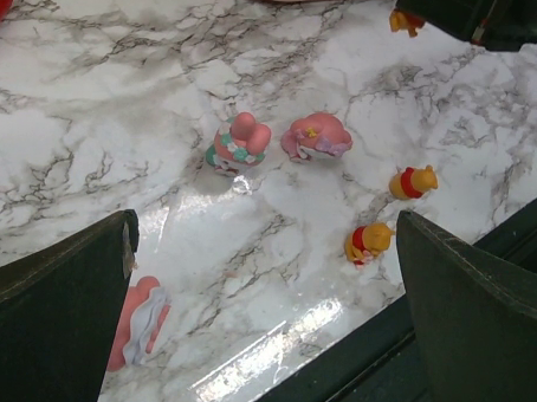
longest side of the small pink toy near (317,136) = 0.06 m.
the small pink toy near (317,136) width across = 0.04 m.
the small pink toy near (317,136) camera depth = 0.39 m.
